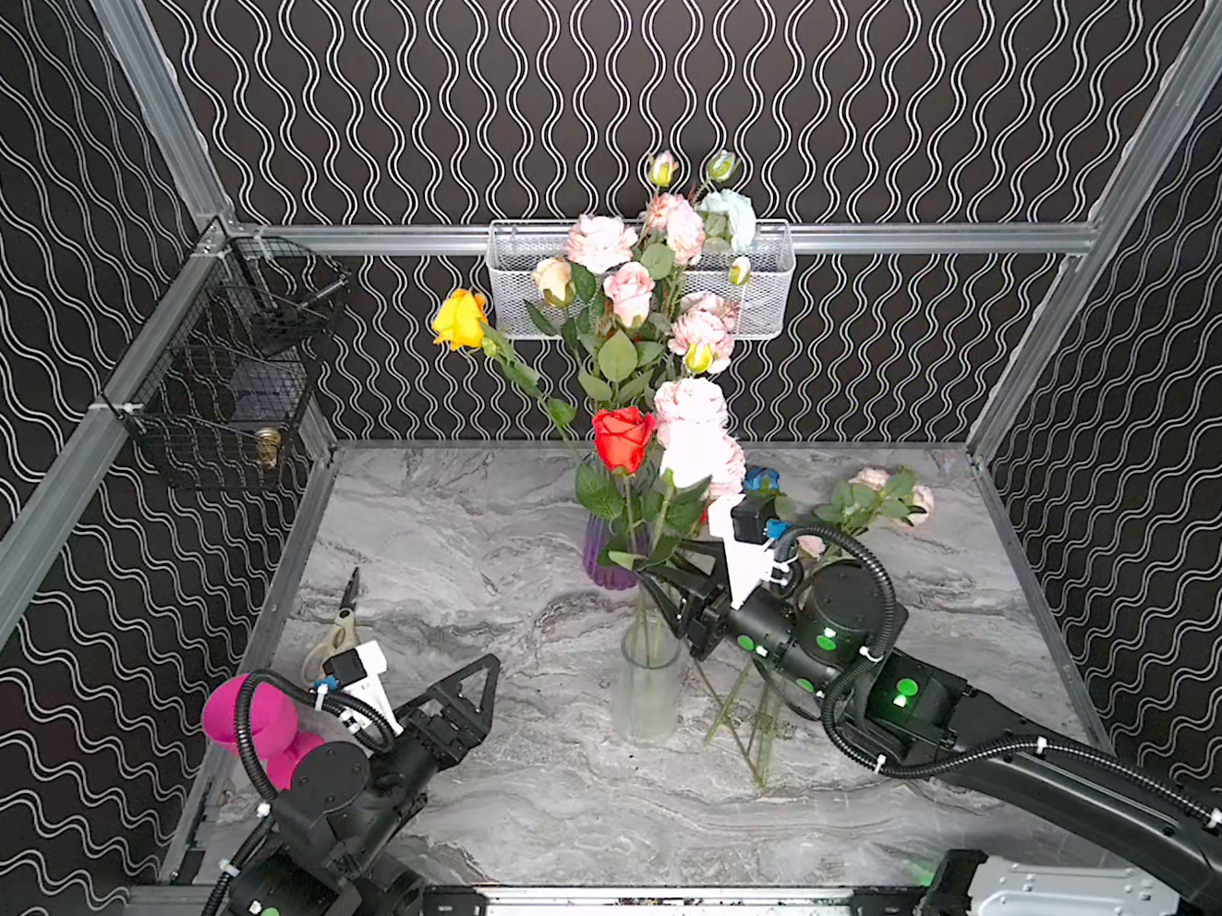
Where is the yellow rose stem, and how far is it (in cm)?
(459, 315), 77.7 cm
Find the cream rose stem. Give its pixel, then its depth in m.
(553, 277), 0.810 m
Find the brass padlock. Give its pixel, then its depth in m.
(267, 438), 0.830 m
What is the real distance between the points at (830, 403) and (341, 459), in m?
0.865
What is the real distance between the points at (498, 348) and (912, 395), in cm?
75.1
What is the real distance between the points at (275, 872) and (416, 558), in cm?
57.6
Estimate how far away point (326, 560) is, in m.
1.068
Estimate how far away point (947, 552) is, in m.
1.085
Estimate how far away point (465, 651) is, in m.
0.980
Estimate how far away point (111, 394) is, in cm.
72.6
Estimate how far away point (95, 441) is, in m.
0.683
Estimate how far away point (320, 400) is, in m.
1.186
